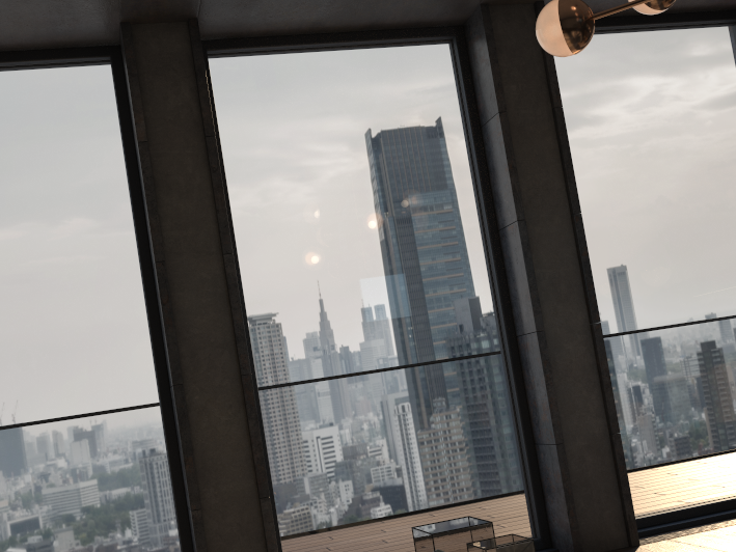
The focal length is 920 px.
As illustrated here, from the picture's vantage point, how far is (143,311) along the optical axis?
4647mm

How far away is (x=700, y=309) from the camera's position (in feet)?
18.0

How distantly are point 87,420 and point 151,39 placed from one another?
1.92 metres

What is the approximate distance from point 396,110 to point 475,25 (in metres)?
0.63

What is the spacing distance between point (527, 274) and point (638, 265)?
90 centimetres

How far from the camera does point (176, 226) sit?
14.7ft

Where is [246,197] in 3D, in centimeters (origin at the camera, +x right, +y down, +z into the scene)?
(-65, -41, 489)

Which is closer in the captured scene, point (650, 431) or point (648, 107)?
point (650, 431)

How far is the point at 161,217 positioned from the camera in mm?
4484

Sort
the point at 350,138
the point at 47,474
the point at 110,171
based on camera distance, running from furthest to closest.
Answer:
the point at 350,138
the point at 110,171
the point at 47,474

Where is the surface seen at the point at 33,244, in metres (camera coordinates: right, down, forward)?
(-1.67, -0.16, 4.56)

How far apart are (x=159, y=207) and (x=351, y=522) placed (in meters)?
1.90

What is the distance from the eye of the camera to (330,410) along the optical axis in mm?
4811

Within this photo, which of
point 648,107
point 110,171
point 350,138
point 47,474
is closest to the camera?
point 47,474

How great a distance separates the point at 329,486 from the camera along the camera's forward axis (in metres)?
4.74

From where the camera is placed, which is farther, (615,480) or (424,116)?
(424,116)

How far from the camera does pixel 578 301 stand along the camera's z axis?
499cm

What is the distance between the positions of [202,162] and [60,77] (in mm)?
896

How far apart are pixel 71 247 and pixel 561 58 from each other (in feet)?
9.84

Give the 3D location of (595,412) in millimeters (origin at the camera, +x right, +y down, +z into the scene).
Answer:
(1217, 732, 4904)

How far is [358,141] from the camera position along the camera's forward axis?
510 cm

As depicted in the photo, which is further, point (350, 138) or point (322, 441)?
point (350, 138)

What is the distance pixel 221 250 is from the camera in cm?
453
